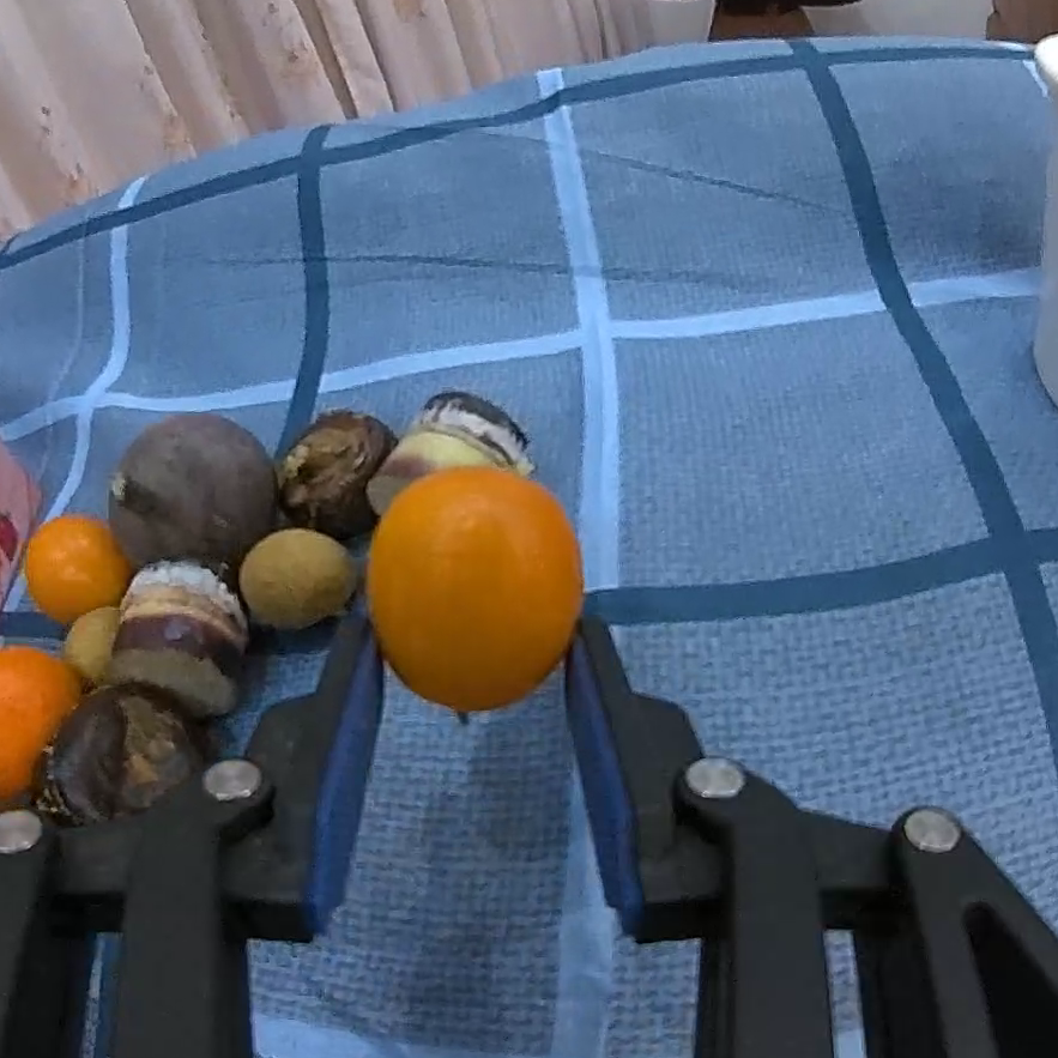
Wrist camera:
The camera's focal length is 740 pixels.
If the picture were gradually cropped from its right side, which of the dark brown wrinkled round fruit at 126,748 or the small orange at 472,558 would survive longer? Answer in JSON. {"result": "the dark brown wrinkled round fruit"}
If the small orange at 472,558 and the dark brown wrinkled round fruit at 126,748 traded places in a tray, with the dark brown wrinkled round fruit at 126,748 moving to where the small orange at 472,558 is, which way in the image would the dark brown wrinkled round fruit at 126,748 move, right or left? Answer in JSON. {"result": "right"}
